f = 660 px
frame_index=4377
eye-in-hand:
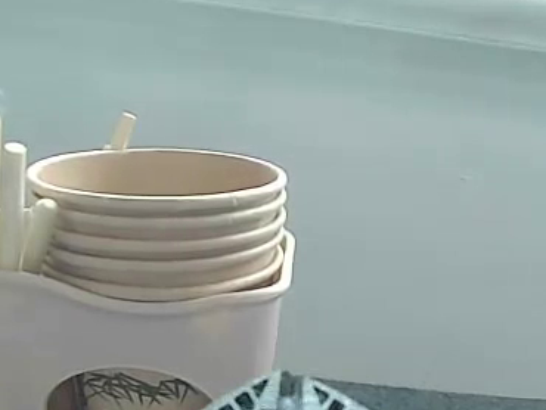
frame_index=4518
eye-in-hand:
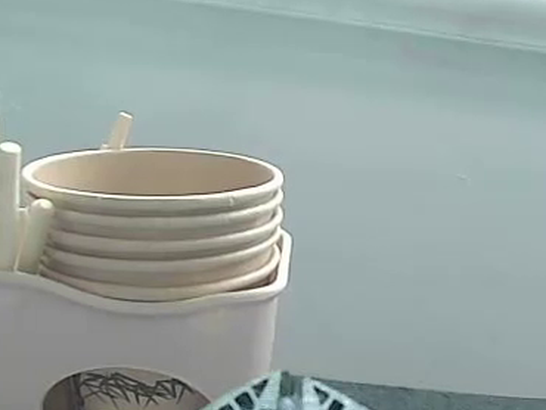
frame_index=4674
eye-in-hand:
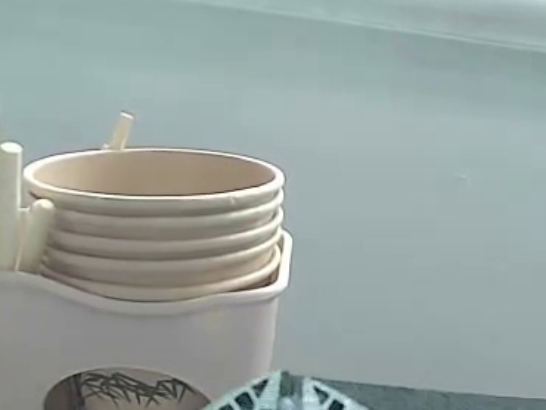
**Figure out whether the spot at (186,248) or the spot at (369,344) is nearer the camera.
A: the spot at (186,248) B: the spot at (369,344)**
A

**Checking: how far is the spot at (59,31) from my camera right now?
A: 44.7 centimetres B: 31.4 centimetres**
A

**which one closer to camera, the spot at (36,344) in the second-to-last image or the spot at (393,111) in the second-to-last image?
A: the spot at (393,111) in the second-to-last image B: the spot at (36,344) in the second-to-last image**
B

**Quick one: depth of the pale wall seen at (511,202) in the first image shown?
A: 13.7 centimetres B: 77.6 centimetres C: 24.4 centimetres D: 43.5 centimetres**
D

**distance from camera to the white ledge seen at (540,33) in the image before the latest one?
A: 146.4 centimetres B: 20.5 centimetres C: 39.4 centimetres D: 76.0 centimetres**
C

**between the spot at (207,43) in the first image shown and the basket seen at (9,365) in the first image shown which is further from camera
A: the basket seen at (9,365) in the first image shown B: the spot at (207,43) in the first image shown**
B

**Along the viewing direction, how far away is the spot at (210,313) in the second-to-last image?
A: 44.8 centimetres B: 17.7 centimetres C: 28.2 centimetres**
B

